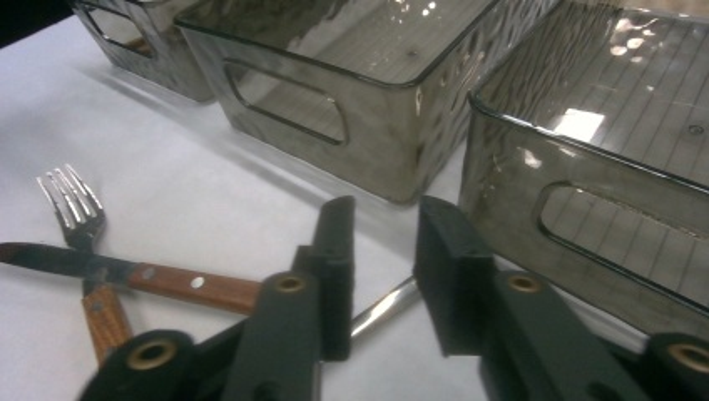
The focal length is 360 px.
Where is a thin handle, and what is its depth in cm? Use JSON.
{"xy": [218, 291], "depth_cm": 16.5}
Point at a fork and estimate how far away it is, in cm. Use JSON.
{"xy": [79, 214], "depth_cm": 22.4}
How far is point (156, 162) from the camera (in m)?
0.245
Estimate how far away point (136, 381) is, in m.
0.052
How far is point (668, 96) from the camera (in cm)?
21.8
